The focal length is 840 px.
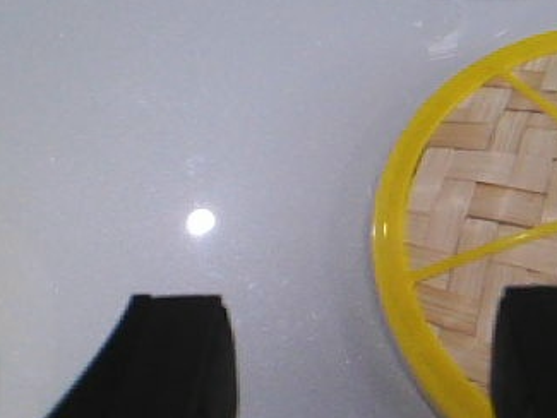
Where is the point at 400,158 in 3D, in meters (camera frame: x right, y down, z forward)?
(0.056, -0.023, 0.383)

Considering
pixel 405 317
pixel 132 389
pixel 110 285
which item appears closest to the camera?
pixel 132 389

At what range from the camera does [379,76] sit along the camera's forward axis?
431 mm

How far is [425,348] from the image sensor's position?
338 mm

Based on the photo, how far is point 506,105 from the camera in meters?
0.378

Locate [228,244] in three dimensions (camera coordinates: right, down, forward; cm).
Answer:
(-2.3, 1.6, 40.0)

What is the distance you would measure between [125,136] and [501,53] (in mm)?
195

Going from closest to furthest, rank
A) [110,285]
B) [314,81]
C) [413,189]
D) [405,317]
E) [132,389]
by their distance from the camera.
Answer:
[132,389], [405,317], [413,189], [110,285], [314,81]

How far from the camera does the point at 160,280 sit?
1.306 feet

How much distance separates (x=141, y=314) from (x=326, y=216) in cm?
29.3

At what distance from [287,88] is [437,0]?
0.097 m

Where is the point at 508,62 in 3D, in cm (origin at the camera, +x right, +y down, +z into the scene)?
(11.0, -7.0, 39.5)

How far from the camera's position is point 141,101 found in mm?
452

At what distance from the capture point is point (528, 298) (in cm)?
10.8

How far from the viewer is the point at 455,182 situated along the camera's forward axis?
363 millimetres

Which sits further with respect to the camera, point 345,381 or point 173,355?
point 345,381

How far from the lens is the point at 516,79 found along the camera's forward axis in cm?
38.5

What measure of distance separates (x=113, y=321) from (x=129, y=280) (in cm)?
2.0

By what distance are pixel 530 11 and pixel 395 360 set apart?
20.3 centimetres

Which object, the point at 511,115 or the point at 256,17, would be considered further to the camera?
the point at 256,17

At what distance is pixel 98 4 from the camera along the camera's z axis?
49.5cm

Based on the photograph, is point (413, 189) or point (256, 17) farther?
point (256, 17)

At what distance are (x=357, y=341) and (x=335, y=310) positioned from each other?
17 millimetres
